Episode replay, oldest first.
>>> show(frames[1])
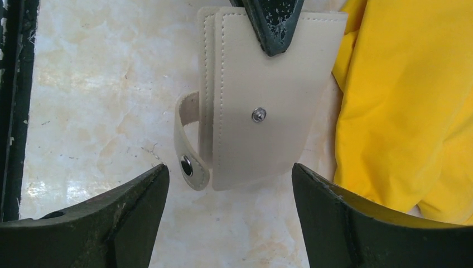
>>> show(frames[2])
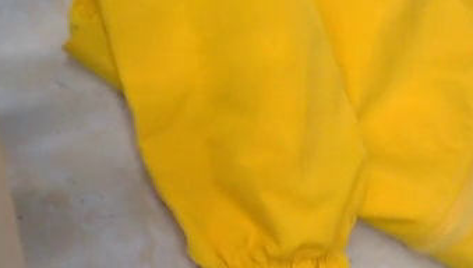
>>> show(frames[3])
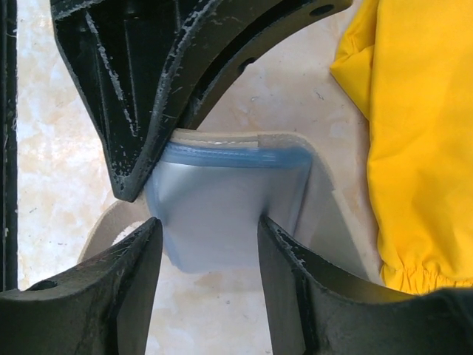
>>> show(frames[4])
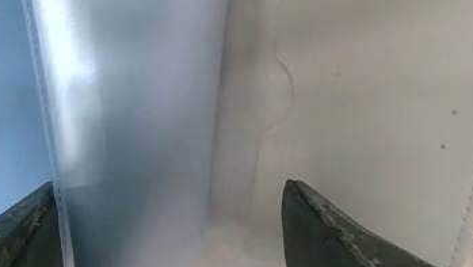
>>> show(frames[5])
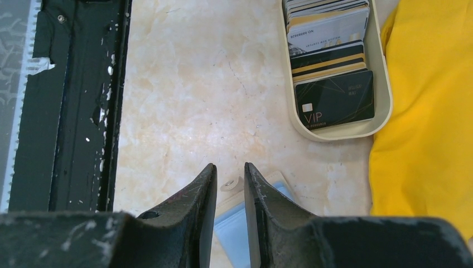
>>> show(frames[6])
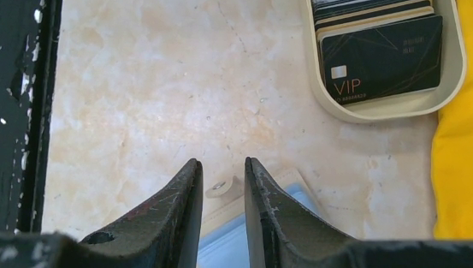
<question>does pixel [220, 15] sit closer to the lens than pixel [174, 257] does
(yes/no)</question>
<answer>No.</answer>
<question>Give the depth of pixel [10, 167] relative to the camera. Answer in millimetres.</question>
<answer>305 mm.</answer>
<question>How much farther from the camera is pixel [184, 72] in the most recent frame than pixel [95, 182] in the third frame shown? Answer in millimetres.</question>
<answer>72 mm.</answer>
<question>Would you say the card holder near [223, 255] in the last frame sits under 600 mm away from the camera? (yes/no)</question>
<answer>Yes.</answer>
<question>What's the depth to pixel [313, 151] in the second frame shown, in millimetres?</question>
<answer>339 mm.</answer>
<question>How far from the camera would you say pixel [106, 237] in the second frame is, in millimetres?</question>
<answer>331 mm.</answer>
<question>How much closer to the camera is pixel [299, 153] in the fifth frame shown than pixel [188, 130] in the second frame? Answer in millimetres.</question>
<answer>60 mm.</answer>
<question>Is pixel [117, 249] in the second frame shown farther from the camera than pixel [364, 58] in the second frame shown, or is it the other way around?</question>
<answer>Pixel [364, 58] in the second frame shown.</answer>
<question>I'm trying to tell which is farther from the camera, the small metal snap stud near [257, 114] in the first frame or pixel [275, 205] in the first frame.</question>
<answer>Pixel [275, 205] in the first frame.</answer>
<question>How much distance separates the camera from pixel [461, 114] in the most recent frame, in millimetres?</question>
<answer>259 mm.</answer>
